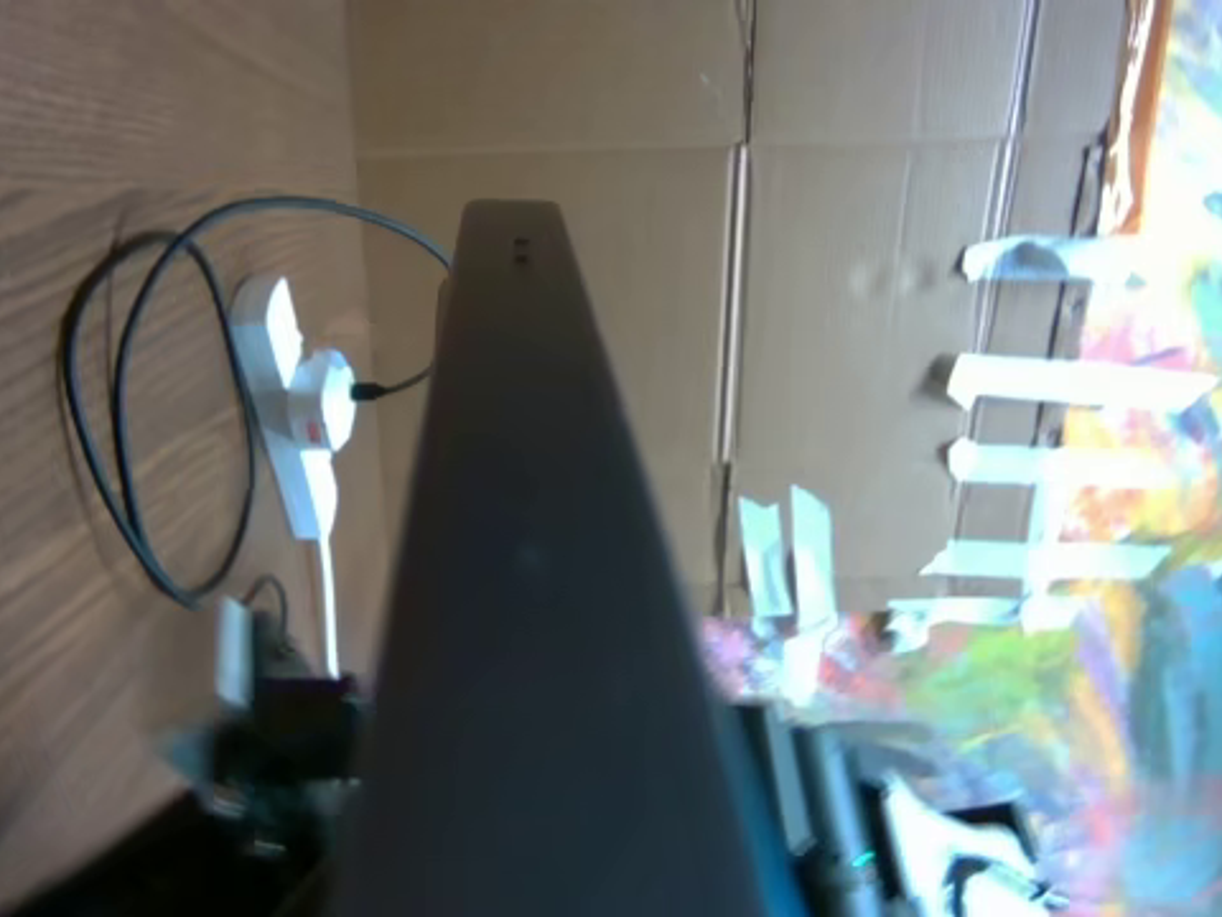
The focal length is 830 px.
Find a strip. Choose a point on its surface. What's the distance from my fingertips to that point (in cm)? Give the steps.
Where the fingertips would meet: pixel (492, 752), depth ≈ 9.5 cm
Strip: pixel (989, 378), depth ≈ 103.4 cm
Forward = object depth - fingertip depth = 103.4 - 9.5 = 93.9 cm
Right of the fingertips ≈ 61.5 cm
Down from the fingertips ≈ -13.6 cm
Distance = √(forward² + right² + down²) = √(93.9² + 61.5² + (-13.6)²) = 113.1 cm
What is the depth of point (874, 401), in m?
1.042
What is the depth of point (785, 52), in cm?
91.5
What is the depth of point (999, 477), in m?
1.076
